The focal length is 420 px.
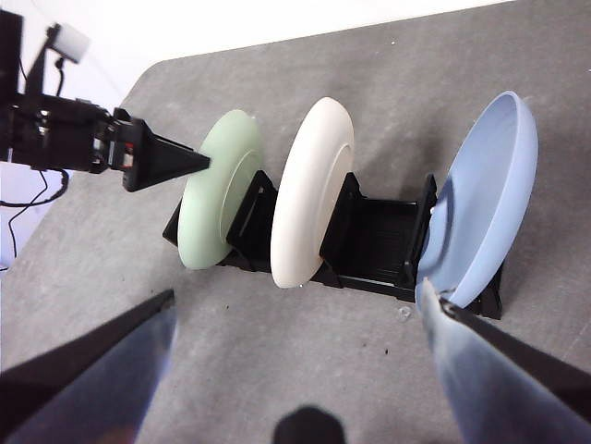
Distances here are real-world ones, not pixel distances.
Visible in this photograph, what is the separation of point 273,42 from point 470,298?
687 mm

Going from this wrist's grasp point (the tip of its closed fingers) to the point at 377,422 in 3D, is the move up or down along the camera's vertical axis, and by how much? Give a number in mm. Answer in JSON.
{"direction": "down", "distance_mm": 161}

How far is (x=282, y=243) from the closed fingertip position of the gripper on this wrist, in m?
0.219

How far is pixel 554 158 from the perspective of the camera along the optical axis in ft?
1.463

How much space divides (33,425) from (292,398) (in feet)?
1.293

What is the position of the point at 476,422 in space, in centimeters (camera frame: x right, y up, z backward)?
(4.2, -4.9, -10.2)

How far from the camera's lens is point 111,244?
2.312 feet

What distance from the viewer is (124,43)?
980 mm

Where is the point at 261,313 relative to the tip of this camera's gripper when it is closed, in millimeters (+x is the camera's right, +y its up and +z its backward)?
(-50, -86, -370)

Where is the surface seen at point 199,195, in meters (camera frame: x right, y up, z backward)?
(-0.104, 0.025, -0.419)

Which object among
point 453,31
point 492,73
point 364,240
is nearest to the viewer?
point 364,240

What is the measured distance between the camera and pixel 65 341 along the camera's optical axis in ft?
2.063

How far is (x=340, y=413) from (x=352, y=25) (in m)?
0.620

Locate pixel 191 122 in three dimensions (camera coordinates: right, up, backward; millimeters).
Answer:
(-212, 187, -796)

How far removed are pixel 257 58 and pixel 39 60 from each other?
53.6 cm

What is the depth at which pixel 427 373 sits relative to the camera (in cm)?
39.2

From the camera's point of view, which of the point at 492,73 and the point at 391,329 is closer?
the point at 391,329

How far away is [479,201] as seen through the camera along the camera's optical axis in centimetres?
38.1

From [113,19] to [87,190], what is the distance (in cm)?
39.1

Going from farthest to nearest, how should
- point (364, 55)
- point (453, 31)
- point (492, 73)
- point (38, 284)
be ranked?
point (38, 284), point (364, 55), point (453, 31), point (492, 73)

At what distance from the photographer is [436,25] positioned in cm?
63.8

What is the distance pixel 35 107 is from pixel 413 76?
1.560ft

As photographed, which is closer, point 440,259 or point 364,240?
point 440,259

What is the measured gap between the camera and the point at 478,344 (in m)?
0.099

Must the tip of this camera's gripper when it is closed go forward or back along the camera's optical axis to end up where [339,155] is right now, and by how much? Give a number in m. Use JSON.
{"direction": "forward", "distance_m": 0.252}

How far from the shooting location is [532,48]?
0.533 m

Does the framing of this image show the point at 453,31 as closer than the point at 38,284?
Yes
